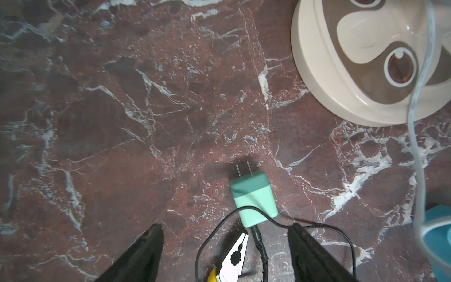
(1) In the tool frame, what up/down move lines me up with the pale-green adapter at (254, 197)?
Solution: 3.8 centimeters down.
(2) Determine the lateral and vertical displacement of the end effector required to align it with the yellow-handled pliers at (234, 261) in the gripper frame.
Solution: 1.0 centimeters to the right and 9.9 centimeters down.
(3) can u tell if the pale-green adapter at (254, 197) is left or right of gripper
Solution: Right.
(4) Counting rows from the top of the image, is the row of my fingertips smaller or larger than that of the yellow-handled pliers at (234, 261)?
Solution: Smaller.
